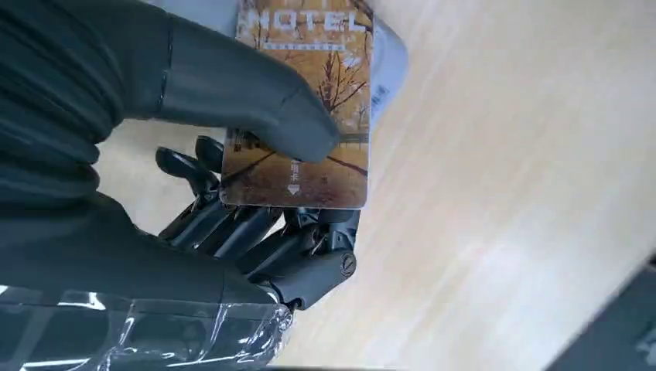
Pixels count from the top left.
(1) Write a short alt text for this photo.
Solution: Black robotic hand holding a hotel card
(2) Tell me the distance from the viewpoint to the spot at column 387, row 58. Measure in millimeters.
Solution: About 156 millimetres.
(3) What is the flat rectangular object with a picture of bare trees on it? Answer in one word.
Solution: card
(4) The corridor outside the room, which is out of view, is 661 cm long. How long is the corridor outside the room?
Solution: The corridor outside the room is 661 cm long.
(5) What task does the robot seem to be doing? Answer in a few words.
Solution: handling a hotel key card
